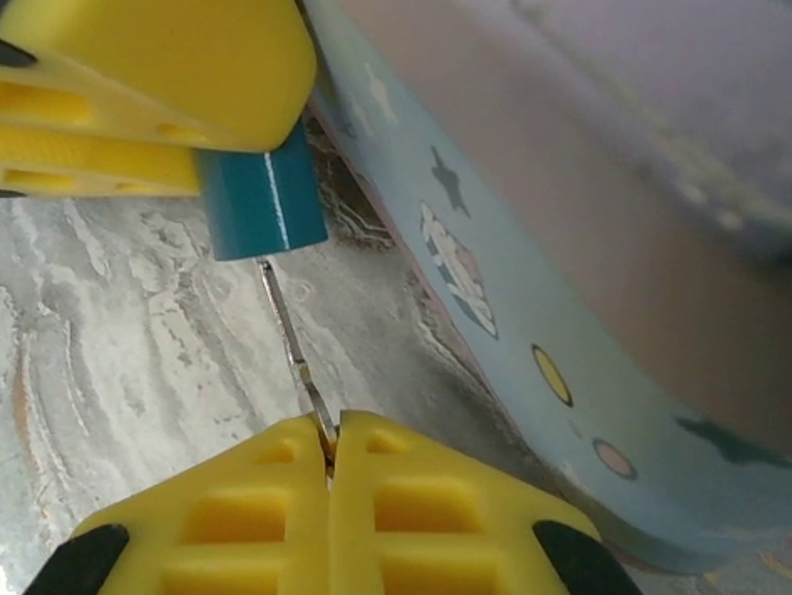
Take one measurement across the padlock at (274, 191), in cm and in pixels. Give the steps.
Actual size: about 1.6 cm
Endpoints: (207, 206), (316, 182)
Apparent size = sqrt((316 - 207)^2 + (206 - 182)^2) = 112 px
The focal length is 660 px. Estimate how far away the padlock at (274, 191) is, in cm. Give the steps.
Distance from the camera = focal length * actual size / apparent size = 660 * 1.6 / 112 = 9.4 cm
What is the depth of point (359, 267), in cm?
13.0
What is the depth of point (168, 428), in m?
0.121
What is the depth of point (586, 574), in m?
0.056
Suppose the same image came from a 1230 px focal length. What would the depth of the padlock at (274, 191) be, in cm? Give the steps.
Distance from the camera = focal length * actual size / apparent size = 1230 * 1.6 / 112 = 17.6 cm
